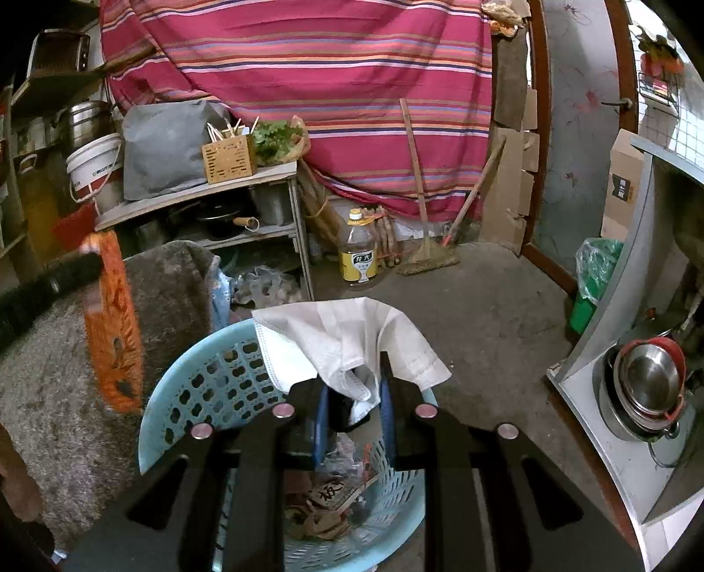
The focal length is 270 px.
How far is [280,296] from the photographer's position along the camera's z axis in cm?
104.6

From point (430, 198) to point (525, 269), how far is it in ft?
2.086

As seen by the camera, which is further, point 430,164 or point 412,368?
point 430,164

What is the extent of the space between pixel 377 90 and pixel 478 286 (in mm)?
993

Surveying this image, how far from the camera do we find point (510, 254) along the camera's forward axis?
4.433 ft

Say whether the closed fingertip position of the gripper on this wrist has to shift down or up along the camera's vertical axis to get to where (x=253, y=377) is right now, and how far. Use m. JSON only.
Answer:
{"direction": "down", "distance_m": 0.066}

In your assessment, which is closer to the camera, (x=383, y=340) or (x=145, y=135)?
(x=383, y=340)

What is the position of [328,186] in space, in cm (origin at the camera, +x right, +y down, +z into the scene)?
(-11.1, -46.3, 116.5)

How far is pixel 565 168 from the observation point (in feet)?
2.917

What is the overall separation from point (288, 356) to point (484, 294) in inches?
45.06

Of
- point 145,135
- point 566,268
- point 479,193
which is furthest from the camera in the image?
point 479,193

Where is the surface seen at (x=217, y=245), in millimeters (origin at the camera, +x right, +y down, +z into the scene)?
(-462, -148, 829)

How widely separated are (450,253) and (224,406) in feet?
4.147

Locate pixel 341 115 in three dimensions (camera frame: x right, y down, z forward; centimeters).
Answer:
(-5.1, -74.2, 99.3)

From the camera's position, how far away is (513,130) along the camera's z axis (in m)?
1.079

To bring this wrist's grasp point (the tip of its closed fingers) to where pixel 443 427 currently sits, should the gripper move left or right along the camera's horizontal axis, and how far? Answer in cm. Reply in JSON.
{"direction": "right", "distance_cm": 2.6}

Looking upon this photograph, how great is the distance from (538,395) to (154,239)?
4.780 feet

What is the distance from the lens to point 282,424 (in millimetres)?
72

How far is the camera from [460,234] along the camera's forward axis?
140.6 centimetres

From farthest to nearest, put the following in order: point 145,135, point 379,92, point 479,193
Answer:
point 479,193 → point 379,92 → point 145,135

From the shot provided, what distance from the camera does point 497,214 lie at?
135.5 centimetres

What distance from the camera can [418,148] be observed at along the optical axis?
1.127m

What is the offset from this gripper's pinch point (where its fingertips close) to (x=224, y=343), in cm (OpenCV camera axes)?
(-13.3, 1.9, 12.3)

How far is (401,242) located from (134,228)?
4.060ft

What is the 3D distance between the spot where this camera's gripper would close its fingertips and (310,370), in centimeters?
2.2

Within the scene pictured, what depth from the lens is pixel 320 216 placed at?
1.081 meters
